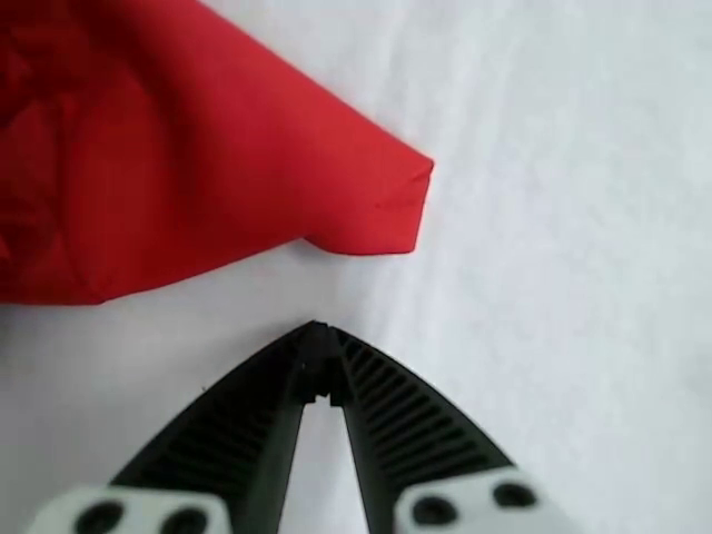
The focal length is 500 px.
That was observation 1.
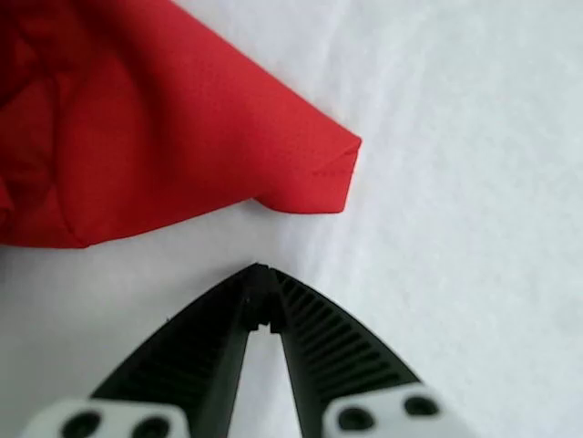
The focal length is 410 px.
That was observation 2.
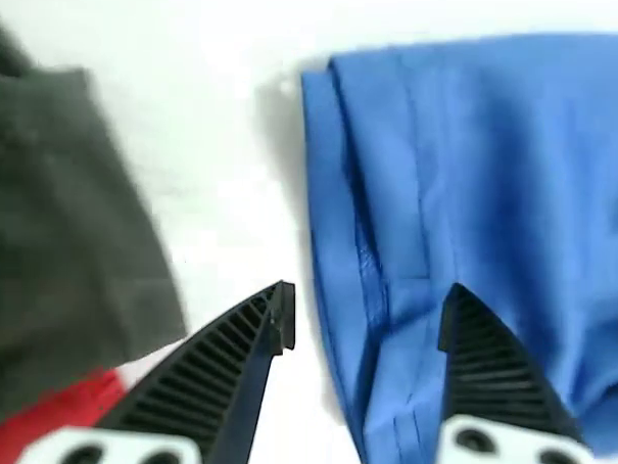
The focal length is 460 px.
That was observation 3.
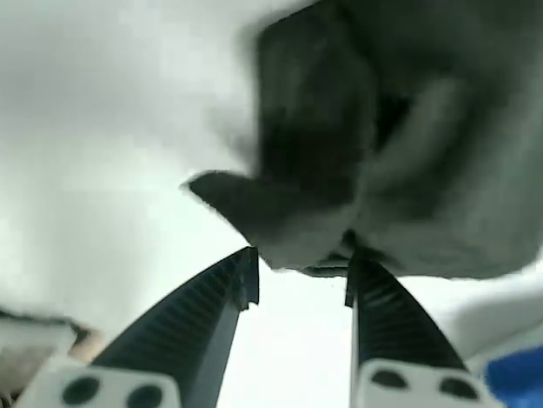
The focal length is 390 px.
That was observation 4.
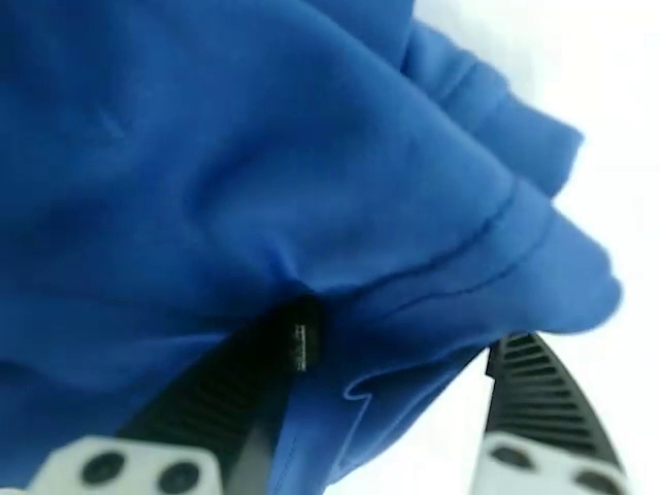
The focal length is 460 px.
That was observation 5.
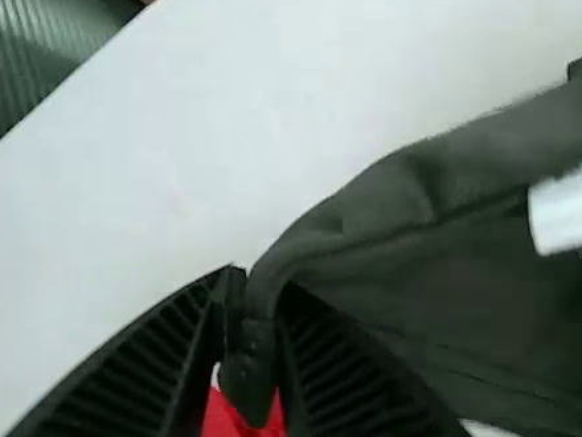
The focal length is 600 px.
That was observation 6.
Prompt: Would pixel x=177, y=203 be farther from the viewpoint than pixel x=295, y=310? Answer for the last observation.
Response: Yes.

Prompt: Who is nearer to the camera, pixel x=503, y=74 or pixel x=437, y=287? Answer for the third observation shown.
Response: pixel x=503, y=74

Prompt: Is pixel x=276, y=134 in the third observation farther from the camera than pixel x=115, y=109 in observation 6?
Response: No.

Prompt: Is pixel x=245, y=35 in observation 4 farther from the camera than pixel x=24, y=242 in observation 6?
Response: No.

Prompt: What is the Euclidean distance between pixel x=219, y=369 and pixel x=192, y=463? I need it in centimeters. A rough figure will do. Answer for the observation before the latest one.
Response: 3

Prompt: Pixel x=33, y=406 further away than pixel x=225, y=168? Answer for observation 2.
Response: Yes.

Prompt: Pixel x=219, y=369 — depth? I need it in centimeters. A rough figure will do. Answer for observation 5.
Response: 10

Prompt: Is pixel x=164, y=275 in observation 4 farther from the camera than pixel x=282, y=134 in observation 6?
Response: No.

